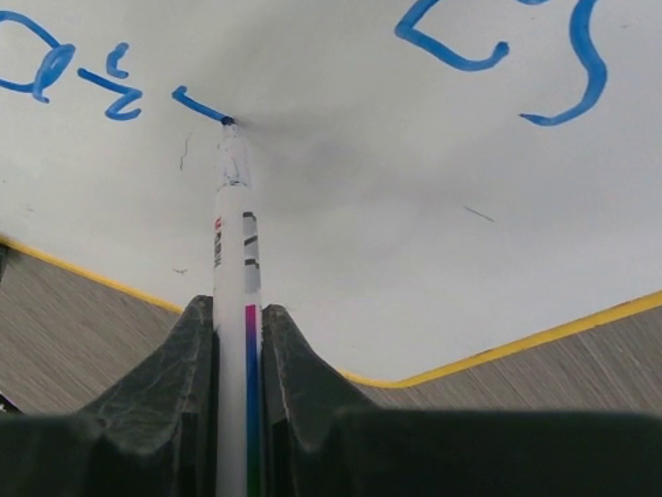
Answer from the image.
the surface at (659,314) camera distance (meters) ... 0.412
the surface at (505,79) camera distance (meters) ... 0.137
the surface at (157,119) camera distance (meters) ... 0.172
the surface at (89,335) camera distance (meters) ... 0.330
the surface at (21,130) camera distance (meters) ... 0.191
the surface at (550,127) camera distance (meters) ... 0.147
